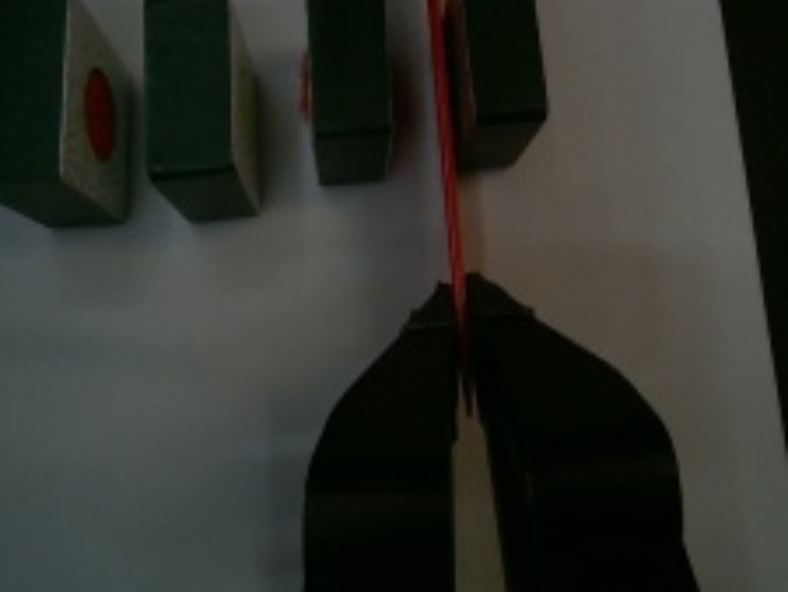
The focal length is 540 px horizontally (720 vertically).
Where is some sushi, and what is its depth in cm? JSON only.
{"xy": [348, 75], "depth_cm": 12.8}
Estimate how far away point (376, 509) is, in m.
0.07
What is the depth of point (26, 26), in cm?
12.3
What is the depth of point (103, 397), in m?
0.14
